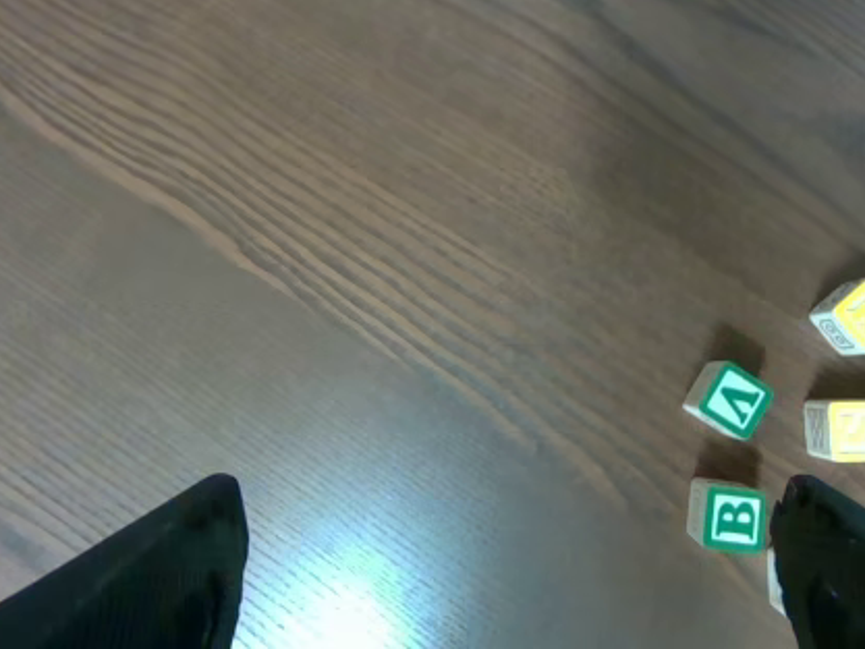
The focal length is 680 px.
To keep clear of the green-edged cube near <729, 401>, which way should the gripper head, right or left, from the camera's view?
left
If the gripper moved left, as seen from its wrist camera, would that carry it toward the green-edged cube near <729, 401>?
no
